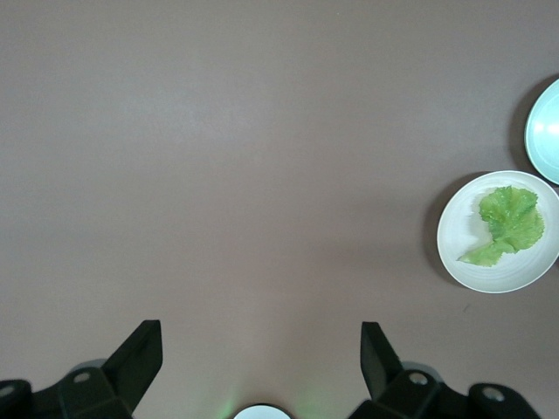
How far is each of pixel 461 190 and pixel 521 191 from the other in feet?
0.355

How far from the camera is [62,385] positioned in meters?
0.104

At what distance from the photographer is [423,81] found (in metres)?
0.586

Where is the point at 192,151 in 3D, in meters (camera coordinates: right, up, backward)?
(-0.165, 0.114, -0.622)

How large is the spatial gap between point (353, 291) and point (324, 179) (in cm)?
22.7

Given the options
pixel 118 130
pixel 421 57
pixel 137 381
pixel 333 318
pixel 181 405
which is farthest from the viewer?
pixel 181 405

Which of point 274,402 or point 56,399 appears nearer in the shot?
point 56,399

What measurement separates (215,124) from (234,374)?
50.5 centimetres

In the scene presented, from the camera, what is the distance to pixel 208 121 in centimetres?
61.1

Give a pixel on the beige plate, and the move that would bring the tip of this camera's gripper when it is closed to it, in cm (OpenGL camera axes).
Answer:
(462,253), offset (34.8, -1.3, -46.6)

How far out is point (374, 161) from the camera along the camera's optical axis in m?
0.613

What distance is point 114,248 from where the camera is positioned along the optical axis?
0.661 m

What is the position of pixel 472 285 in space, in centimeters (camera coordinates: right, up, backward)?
(35.3, -13.5, -62.2)

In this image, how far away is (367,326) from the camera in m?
0.145

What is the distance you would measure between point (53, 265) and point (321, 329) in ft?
1.812

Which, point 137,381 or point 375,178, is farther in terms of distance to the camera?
point 375,178

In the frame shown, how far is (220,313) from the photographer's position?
67.8 cm

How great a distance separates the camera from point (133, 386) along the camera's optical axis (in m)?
0.124

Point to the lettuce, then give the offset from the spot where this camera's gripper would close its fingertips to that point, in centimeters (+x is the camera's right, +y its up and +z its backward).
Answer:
(507, 223), offset (41.9, 4.4, -44.6)
